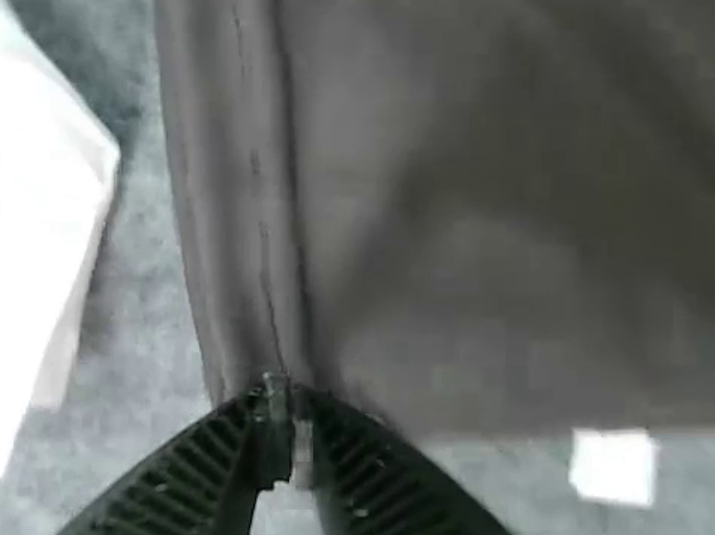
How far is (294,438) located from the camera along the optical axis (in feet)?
0.380

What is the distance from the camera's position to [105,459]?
155 mm

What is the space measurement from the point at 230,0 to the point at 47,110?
0.122 feet

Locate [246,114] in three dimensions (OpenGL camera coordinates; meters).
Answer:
(-0.019, 0.026, -0.117)

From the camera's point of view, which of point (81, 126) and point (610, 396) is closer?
point (81, 126)

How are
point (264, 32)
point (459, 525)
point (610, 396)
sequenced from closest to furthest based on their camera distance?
point (459, 525) → point (264, 32) → point (610, 396)

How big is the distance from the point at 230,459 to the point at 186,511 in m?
0.014

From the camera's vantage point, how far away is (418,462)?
0.330ft

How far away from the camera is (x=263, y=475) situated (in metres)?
0.114

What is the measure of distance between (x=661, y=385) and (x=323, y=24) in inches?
3.98

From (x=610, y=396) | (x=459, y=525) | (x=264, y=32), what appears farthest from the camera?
(x=610, y=396)

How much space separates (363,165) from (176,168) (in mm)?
34

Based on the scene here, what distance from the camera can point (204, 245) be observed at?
4.85 inches

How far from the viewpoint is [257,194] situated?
0.122m

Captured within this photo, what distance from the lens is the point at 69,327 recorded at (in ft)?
0.454

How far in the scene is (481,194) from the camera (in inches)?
5.00

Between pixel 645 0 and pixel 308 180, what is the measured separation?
0.213 ft

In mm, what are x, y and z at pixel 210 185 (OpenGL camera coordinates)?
(-26, 15, -120)

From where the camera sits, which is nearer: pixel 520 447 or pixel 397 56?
pixel 397 56

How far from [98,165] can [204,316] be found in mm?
35

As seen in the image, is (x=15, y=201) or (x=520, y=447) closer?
(x=15, y=201)

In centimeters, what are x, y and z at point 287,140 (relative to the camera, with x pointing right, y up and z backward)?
(-1.2, 2.2, -11.9)

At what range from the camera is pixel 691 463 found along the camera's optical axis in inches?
6.52
